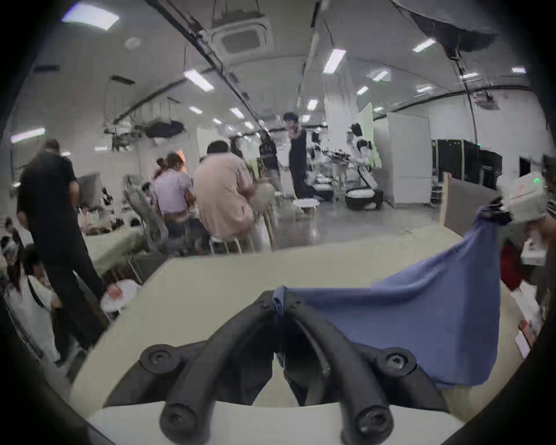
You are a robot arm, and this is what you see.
- In the actual world, the table at <210, 280> is how far from the spot at pixel <374, 159>?
A) 7.35 m
B) 3.55 m
C) 2.46 m
D) 5.10 m
- B)
- For the log: distance between the spot at pixel <354, 154> and the spot at pixel <382, 210>?
A) 0.58 m
B) 1.11 m
- B)
- How far is the spot at pixel <395, 111> to the spot at pixel <308, 192>?
A) 4.24 m
B) 6.47 m
- B)
- Am I right that the table at <210, 280> is closer to the camera than the spot at pixel <388, 188>, or not?
A) No
B) Yes
- B)
